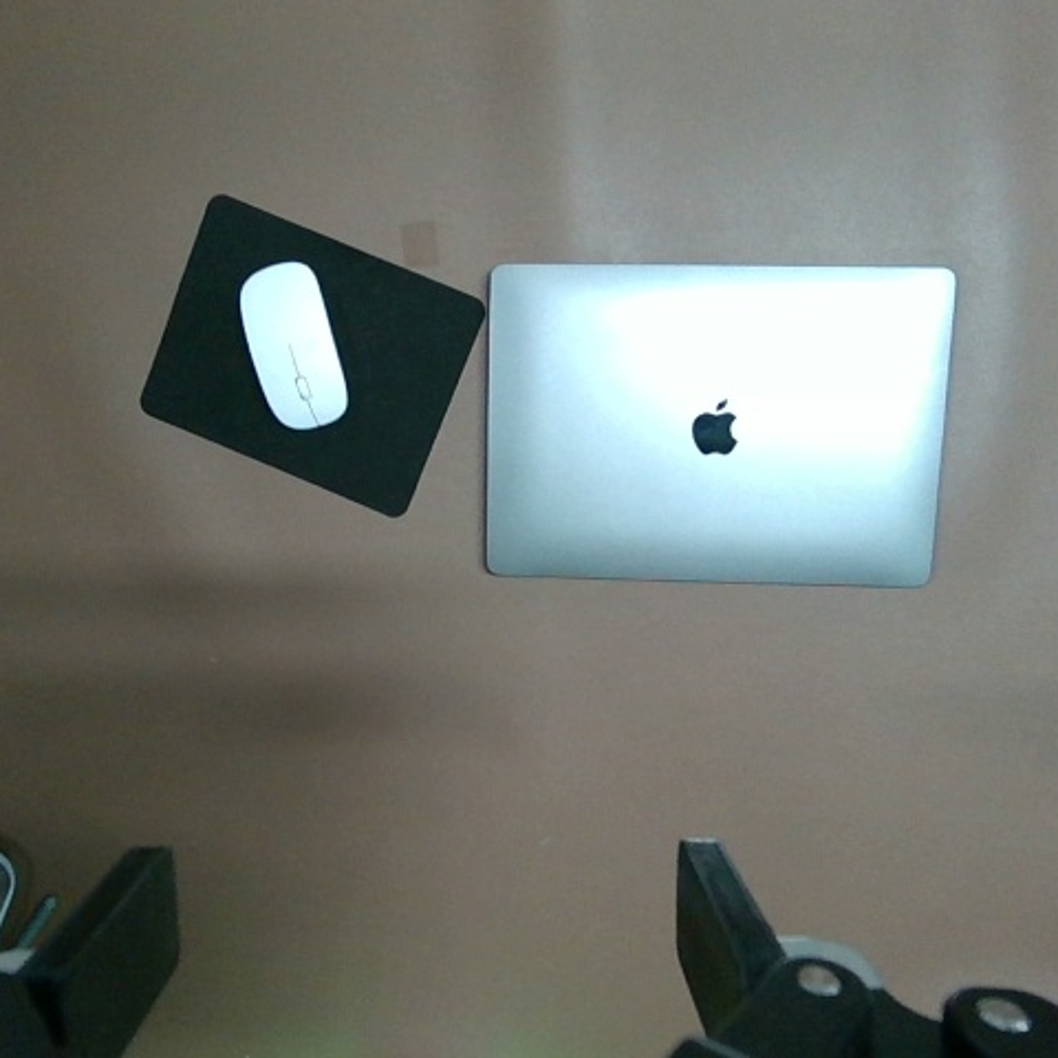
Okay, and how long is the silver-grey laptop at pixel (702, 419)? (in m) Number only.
0.299
